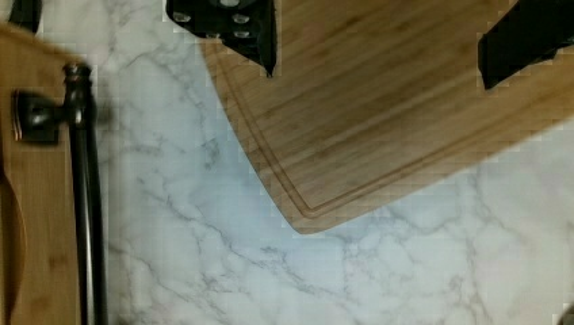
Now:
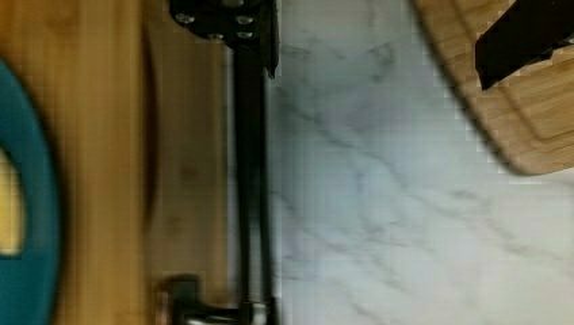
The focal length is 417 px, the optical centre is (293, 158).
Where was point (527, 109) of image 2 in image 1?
[298, 187]
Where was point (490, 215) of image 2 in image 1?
[287, 265]
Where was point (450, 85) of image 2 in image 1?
[257, 169]
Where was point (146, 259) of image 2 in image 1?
out of view
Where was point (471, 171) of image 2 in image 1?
[274, 232]
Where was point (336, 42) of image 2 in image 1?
[178, 140]
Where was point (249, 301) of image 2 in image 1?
out of view
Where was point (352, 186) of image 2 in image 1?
[194, 249]
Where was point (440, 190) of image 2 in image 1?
[253, 248]
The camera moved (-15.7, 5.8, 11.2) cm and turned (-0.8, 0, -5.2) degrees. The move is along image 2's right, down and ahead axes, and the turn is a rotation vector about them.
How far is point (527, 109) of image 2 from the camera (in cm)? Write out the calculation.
Match in image 1: (298, 187)
Lens distortion: small
Corrected for the turn = (298, 187) rotated by (0.8, 0, 5.2) degrees = (296, 181)
Disparity in x = 296 − 527 = -231 px
Pixels from centre = 296 − 293 = 3 px
Depth = (focal length × move right − pixels from centre × move ahead) ÷ disparity = (417 × (-15.7) − 3 × 11.2) ÷ (-231) = (-6546.9 − 33.6) ÷ (-231) = -6580.5 ÷ (-231) = 28.5 cm
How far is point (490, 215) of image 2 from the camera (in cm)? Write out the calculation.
Match in image 1: (287, 265)
Lens distortion: small
Corrected for the turn = (287, 265) rotated by (0.8, 0, 5.2) degrees = (278, 258)
Disparity in x = 278 − 490 = -212 px
Pixels from centre = 278 − 293 = -15 px
Depth = (focal length × move right − pixels from centre × move ahead) ÷ disparity = (417 × (-15.7) − (-15) × 11.2) ÷ (-212) = (-6546.9 − (-168)) ÷ (-212) = -6378.9 ÷ (-212) = 30.1 cm
